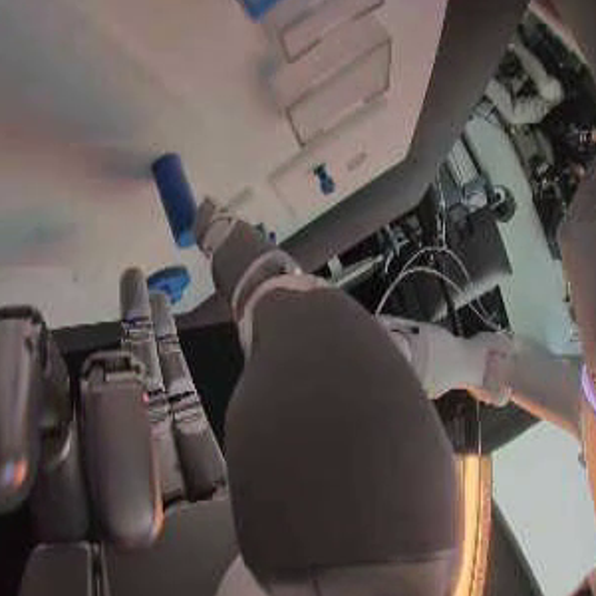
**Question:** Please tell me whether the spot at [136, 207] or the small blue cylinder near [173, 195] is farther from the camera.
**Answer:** the spot at [136, 207]

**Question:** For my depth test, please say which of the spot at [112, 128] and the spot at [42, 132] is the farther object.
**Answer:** the spot at [112, 128]

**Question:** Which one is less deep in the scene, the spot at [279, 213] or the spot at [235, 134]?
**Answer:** the spot at [235, 134]

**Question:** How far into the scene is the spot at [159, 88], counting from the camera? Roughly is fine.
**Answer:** 4 inches

